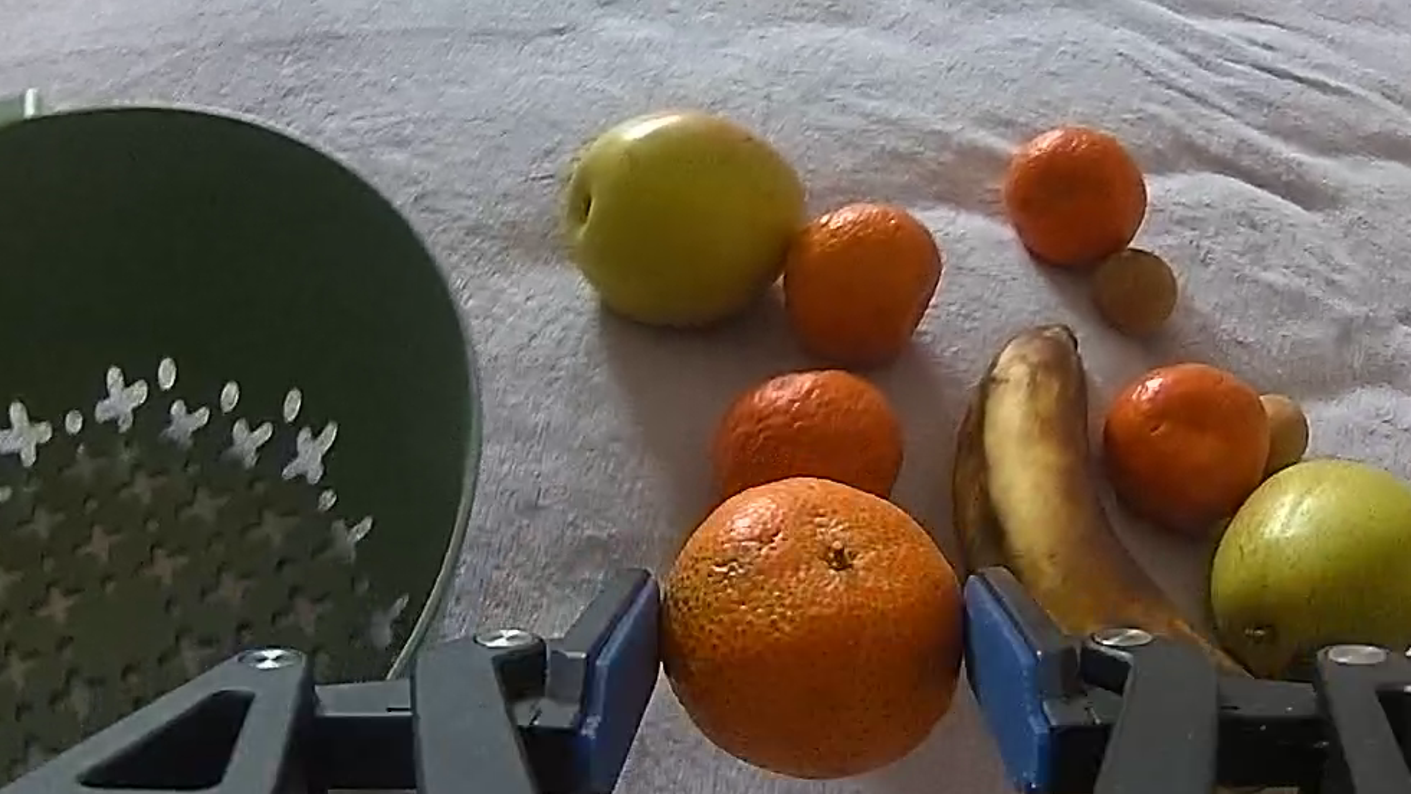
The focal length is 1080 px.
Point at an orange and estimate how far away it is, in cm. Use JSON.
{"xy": [813, 609], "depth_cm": 13.8}
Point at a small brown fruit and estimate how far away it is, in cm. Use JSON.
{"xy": [1132, 291], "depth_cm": 33.3}
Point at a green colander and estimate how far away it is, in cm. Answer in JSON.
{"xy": [110, 400], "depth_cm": 24.6}
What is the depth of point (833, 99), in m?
0.392
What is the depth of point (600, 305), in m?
0.308
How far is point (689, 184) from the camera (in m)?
0.286
